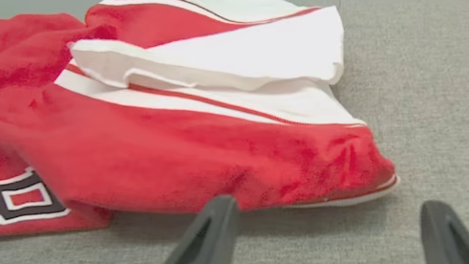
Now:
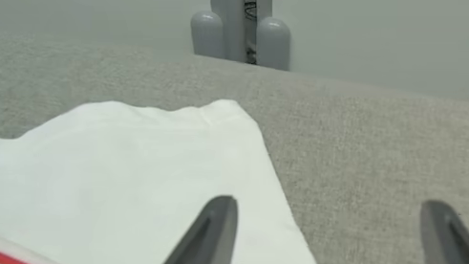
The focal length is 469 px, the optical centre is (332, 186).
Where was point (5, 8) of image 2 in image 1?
hidden
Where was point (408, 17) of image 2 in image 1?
out of view
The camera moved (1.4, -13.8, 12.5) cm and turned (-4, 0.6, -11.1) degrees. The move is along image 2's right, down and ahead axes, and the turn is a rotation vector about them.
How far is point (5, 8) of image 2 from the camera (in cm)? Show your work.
Match in image 1: hidden, so can't triangulate
Depth ≈ 54.5 cm
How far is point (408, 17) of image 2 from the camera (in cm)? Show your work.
Match in image 1: out of view, so can't triangulate
Depth ≈ 50.9 cm
